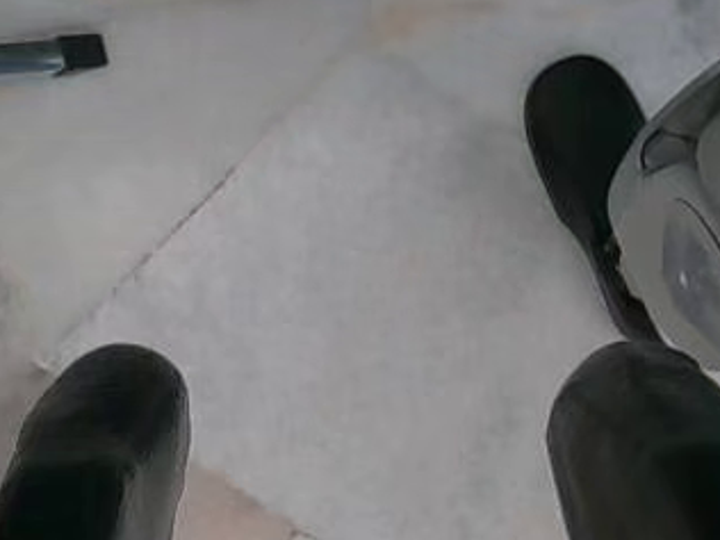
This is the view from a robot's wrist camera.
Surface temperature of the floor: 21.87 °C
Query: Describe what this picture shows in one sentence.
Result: Two dark gripper fingers reach in from the bottom over a pale surface, with a rounded black object and a grey item at the right and a black-tipped metallic piece at the upper left.
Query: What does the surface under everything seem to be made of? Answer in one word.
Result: Stone
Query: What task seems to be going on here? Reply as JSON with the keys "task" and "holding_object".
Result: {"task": "unclear, perhaps approaching items lying on a surface", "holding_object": false}
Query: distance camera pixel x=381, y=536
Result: about 63.1 centimeters
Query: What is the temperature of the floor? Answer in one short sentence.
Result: The floor is at 21.87 °C.
